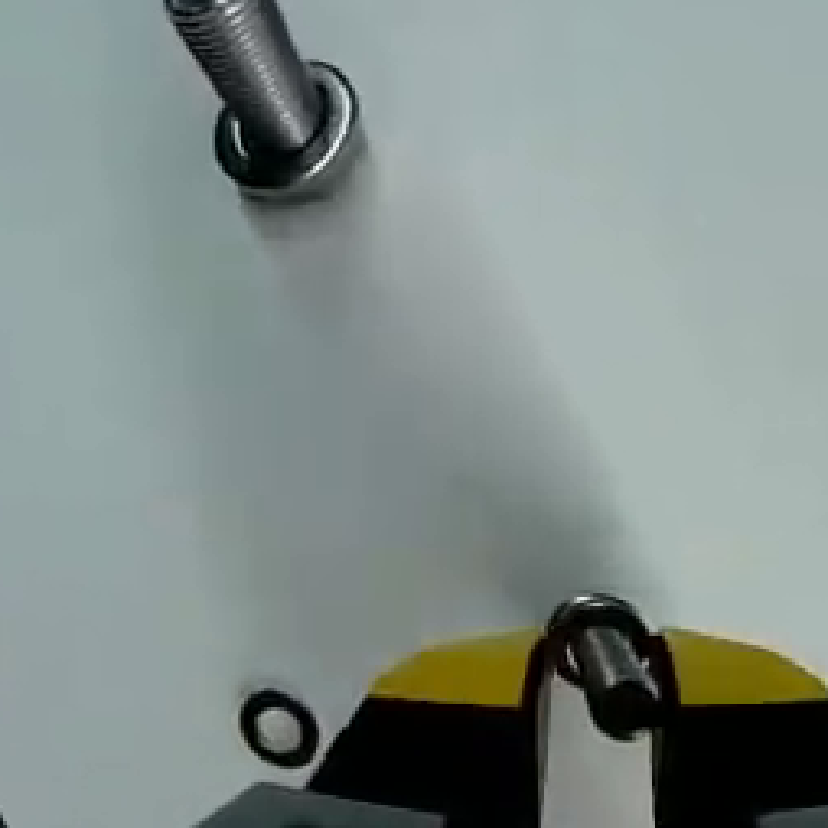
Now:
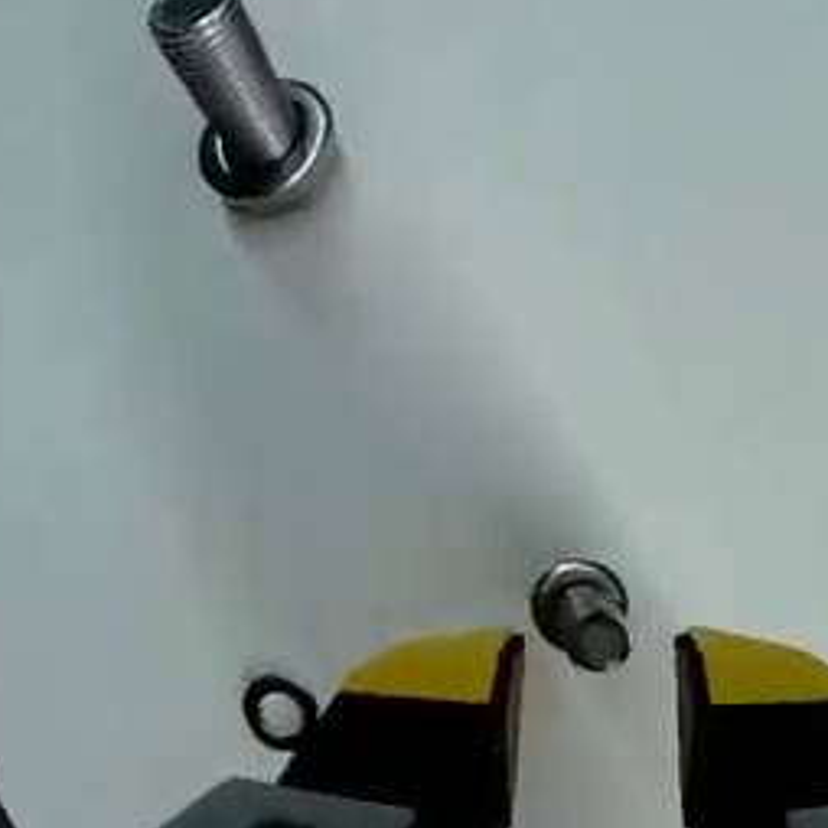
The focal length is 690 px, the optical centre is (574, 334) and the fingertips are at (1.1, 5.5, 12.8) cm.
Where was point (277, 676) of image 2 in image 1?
[276, 691]
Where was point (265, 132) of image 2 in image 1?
[286, 118]
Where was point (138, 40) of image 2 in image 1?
[156, 14]
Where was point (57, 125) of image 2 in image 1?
[69, 96]
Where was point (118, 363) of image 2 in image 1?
[126, 353]
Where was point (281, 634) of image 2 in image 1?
[282, 645]
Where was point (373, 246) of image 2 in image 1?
[397, 237]
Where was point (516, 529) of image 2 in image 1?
[533, 544]
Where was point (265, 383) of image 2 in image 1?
[279, 382]
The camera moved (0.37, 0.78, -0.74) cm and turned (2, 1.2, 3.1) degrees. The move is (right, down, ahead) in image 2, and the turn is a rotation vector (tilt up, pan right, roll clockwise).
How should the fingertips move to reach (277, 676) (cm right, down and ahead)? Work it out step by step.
In image 1: (276, 691)
Lens distortion: too large to triangulate
Depth by eye ≈ 13.4 cm
Right of the camera ≈ -6.9 cm
Down from the camera ≈ 7.9 cm
From the fingertips = (right, down, depth) - fingertips = (-6.9, 7.9, 13.4) - (1.1, 5.5, 12.8) = (-8.0, 2.4, 0.6) cm
If I closed now, would that point be between the fingertips? no
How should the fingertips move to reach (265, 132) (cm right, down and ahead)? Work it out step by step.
In image 1: (286, 118)
Lens distortion: too large to triangulate
Depth by eye ≈ 14.3 cm
Right of the camera ≈ -7.1 cm
Down from the camera ≈ -4.7 cm
From the fingertips = (right, down, depth) - fingertips = (-7.1, -4.7, 14.3) - (1.1, 5.5, 12.8) = (-8.2, -10.2, 1.5) cm
If I closed now, would that point be between the fingertips? no
